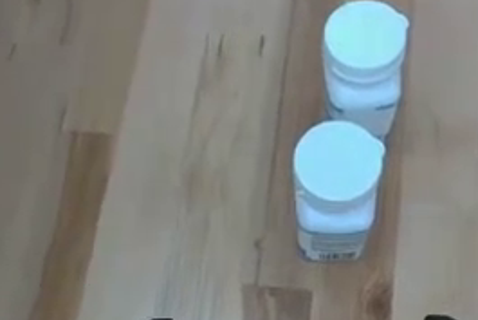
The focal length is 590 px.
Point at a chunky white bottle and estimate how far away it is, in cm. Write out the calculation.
Position in the image: (340, 152)
Edge pixels: (296, 191), (376, 191)
Size in pixels = 376 - 296 = 80 px
Actual size ~ 3.4 cm
Distance from the camera = focal length * actual size / size in pixels = 590 * 3.4 / 80 = 25.1 cm
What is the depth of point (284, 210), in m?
0.34
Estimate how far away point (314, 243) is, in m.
0.30
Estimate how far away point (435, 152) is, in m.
0.34
